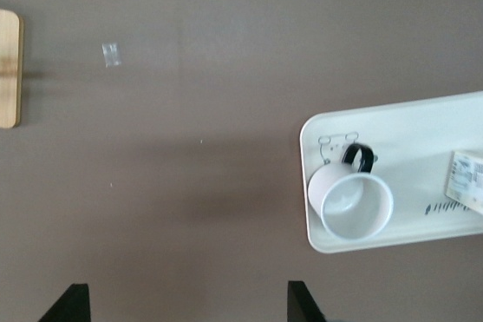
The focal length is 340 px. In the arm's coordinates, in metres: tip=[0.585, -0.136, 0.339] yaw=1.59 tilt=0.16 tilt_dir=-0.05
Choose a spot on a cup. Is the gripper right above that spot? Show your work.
Cup: pixel (352, 201)
Going straight down, the gripper lands at: (206, 148)
Error right in the picture ≈ 0.221 m
Error up in the picture ≈ -0.088 m
Picture right, in the arm's axes = (cos(yaw), sin(yaw)) = (cos(1.59), sin(1.59)) = (-0.019, 1.000)
Picture up, in the arm's axes = (-sin(yaw), cos(yaw)) = (-1.000, -0.019)
Move = error right · picture right + error up · picture up = 0.221 · (-0.019, 1.000) + (-0.088) · (-1.000, -0.019) = (0.084, 0.223) m
Target = tip + move = (0.585, -0.136) + (0.084, 0.223) = (0.669, 0.087) m
Distance to move = √(0.084² + 0.223²) = 0.238 m
Lined up (within 0.02 m)? 0.238 ≥ 0.02, so no
